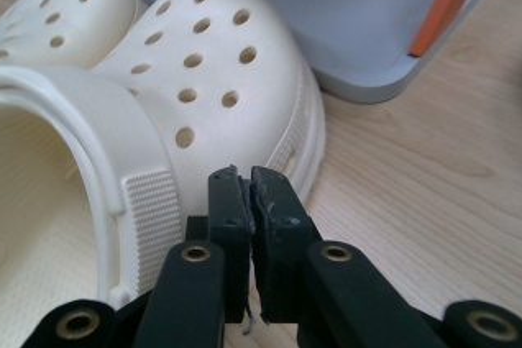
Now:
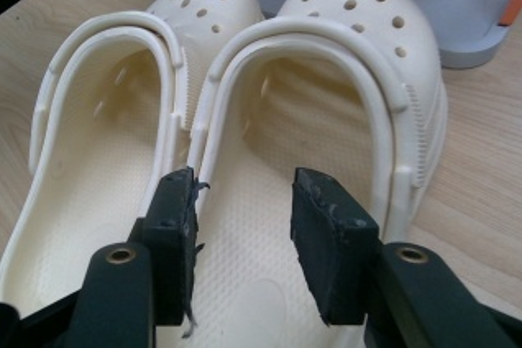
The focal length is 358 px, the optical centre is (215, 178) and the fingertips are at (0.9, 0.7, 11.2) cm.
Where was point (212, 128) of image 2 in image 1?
out of view
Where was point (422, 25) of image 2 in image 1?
[282, 59]
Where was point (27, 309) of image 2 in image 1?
out of view
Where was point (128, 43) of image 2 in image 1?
out of view
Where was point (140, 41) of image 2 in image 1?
out of view
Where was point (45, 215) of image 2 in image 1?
out of view
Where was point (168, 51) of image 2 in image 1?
out of view
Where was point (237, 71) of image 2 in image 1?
out of view
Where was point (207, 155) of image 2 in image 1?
out of view
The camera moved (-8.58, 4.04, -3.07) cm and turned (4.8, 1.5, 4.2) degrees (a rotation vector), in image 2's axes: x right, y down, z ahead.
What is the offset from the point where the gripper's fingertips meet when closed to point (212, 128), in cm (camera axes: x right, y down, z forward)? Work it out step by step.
Match in image 1: out of view, so can't triangulate
Estimated depth ≈ 14.8 cm
Right of the camera = (x - centre x) × depth / focal length = (212 - 215) × 14.8 / 358 = -0.1 cm
Down from the camera = (y - centre y) × depth / focal length = (128 - 178) × 14.8 / 358 = -2.1 cm
From the fingertips = (right, down, depth) - fingertips = (-0.1, -2.1, 14.8) - (0.9, 0.7, 11.2) = (-1.0, -2.8, 3.6) cm
Is that point where the fingertips would close? no
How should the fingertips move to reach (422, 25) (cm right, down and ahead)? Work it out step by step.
Match in image 1: (282, 59)
Lens distortion: small
Without the rotation = (282, 59) rotated by (-4.8, -1.5, -4.2) degrees = (263, 88)
Disparity in x = 263 - 422 = -159 px
Pixels from centre = 263 - 215 = 48 px
Depth = (focal length × move right - pixels from centre × move ahead) / disparity = (358 × (-8.58) - 48 × (-3.07)) / (-159) = (-3071.64 - (-147.36)) / (-159) = -2924.28 / (-159) = 18.4 cm
Right of the camera = (x - centre x) × depth / focal length = (422 - 215) × 18.4 / 358 = 10.6 cm
Down from the camera = (y - centre y) × depth / focal length = (25 - 178) × 18.4 / 358 = -7.9 cm
From the fingertips = (right, down, depth) - fingertips = (10.6, -7.9, 18.4) - (0.9, 0.7, 11.2) = (9.7, -8.6, 7.2) cm
Is that point where the fingertips would close? no
